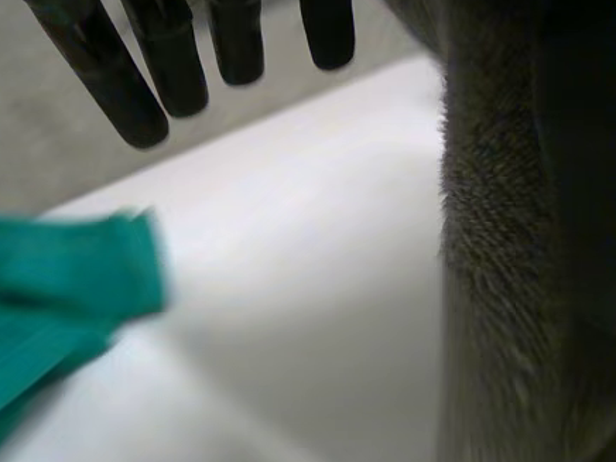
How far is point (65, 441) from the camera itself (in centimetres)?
28.2

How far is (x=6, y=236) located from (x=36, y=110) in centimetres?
27.7

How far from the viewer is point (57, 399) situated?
1.006ft

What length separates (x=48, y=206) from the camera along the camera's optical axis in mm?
655

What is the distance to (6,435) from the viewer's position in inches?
11.27

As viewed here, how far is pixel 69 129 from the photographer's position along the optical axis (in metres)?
0.649

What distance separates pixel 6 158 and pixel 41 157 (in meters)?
0.035

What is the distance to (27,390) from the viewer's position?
0.301 m

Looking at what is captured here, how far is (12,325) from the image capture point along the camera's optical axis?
30.4 centimetres

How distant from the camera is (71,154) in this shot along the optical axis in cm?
65.6

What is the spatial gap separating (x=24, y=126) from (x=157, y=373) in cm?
42.5

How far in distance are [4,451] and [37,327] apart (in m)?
0.064

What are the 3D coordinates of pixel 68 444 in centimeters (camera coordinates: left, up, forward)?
(12.0, -10.7, 28.0)

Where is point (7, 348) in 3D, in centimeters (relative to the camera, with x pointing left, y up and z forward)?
(15.3, -6.0, 28.8)
